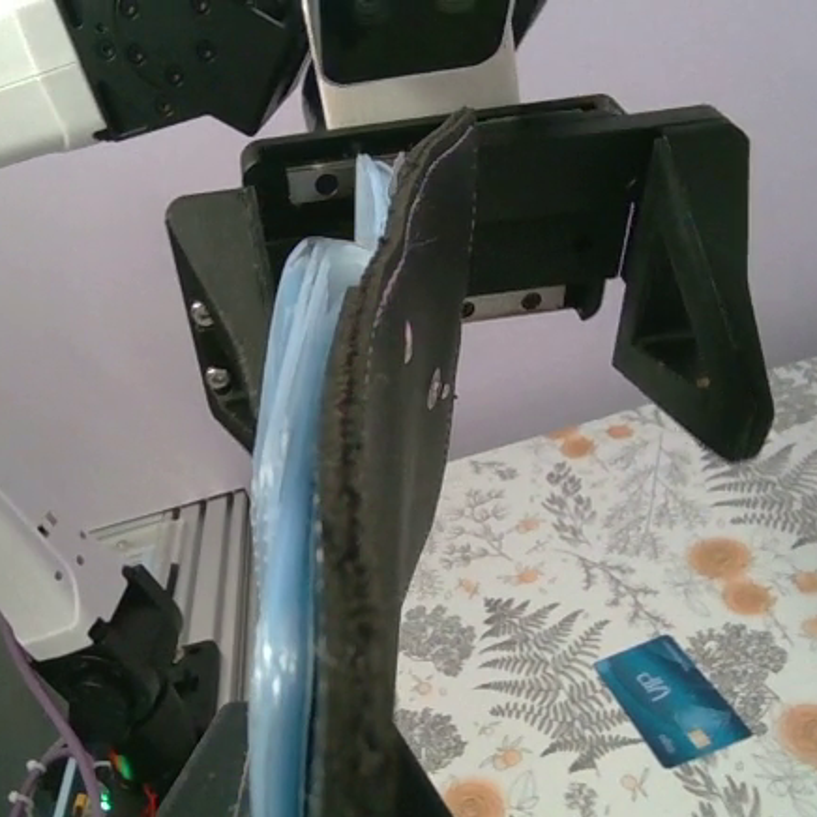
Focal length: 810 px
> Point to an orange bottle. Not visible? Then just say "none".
none
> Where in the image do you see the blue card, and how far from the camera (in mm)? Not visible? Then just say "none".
x=671, y=699, 481 millimetres
